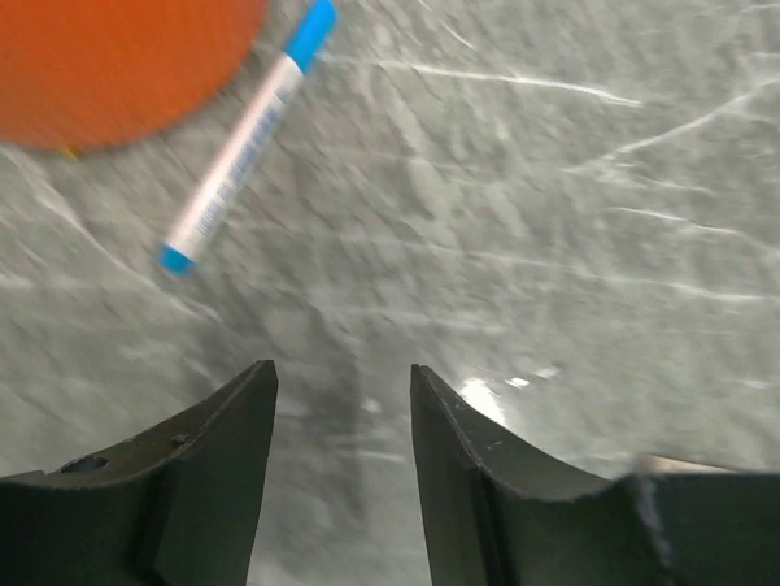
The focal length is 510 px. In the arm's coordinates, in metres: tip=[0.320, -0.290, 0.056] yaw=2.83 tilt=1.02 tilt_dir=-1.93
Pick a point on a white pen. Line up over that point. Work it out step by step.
White pen: pixel (201, 215)
Spot straight below the gripper: (338, 377)
Offset right in the image ≈ -0.053 m
Offset up in the image ≈ 0.060 m
Image right, in the arm's axes = (cos(yaw), sin(yaw)) = (cos(2.83), sin(2.83)) = (-0.952, 0.307)
Image up, in the arm's axes = (-sin(yaw), cos(yaw)) = (-0.307, -0.952)
Move = offset right × image right + offset up × image up = -0.053 × (-0.952, 0.307) + 0.060 × (-0.307, -0.952) = (0.032, -0.073) m
Target = tip + move = (0.320, -0.290) + (0.032, -0.073) = (0.352, -0.363) m
Distance to move = √(0.032² + (-0.073)²) = 0.080 m
Lined up before the move (within 0.02 m)? 0.080 ≥ 0.02, so no
